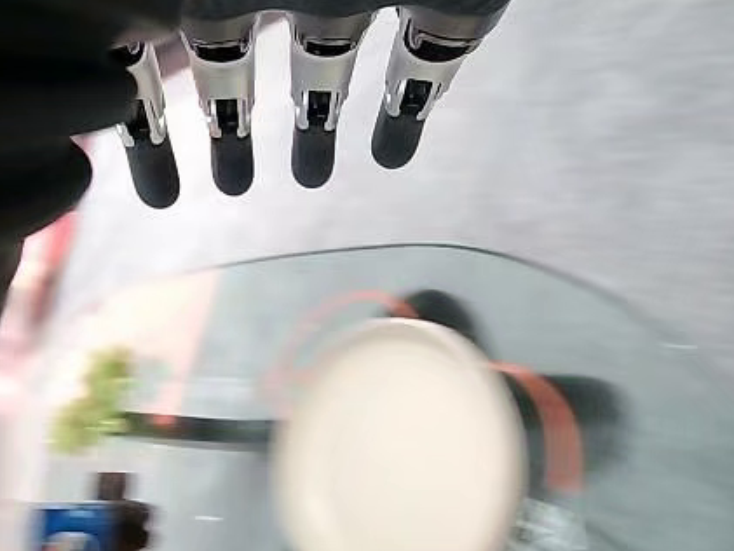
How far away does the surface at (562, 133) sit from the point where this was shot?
33.6 inches
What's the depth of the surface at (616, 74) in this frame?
32.7 inches
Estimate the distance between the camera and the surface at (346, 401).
17.2 inches
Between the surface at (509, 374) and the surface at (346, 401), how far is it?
5.2 inches
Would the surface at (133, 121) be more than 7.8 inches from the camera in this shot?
No
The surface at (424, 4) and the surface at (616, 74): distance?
32.1 inches
